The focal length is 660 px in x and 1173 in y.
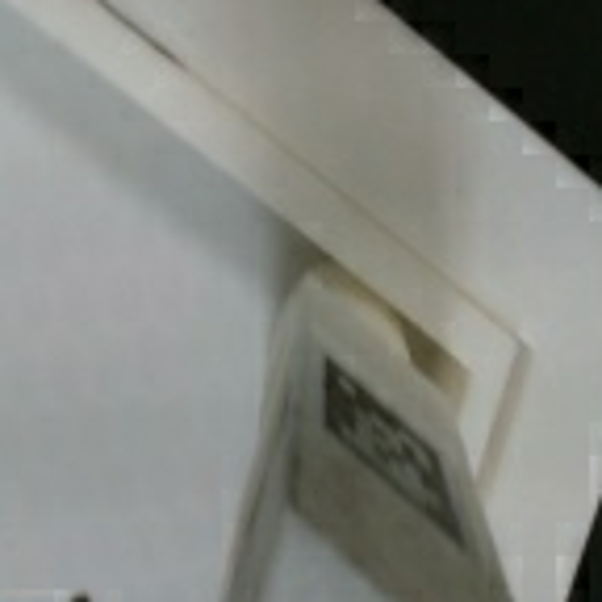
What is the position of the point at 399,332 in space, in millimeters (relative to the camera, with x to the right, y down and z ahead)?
(19, 3, 130)

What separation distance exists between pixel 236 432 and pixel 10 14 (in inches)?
2.80

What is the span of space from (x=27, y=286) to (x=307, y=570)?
0.365 ft

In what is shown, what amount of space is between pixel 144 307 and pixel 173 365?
0.010m

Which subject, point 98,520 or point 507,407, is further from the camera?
point 98,520

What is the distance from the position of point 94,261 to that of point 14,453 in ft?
0.108

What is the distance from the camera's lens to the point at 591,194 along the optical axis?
122mm

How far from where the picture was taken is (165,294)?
6.02 inches

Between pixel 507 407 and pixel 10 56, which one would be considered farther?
pixel 10 56

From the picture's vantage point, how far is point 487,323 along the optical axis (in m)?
0.125

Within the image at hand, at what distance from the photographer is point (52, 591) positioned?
163 mm

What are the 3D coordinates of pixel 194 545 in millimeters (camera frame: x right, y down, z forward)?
(-26, 33, 161)

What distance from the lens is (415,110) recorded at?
0.120 m

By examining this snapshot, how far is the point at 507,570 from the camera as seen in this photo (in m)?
0.131

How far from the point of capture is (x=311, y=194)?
123 millimetres

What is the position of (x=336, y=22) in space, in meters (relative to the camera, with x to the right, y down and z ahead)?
(0.006, -0.028, 0.118)

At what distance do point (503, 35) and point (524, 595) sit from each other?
0.223 ft

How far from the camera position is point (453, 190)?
0.122 meters

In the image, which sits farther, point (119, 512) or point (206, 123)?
point (119, 512)

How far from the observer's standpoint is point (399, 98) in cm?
12.0
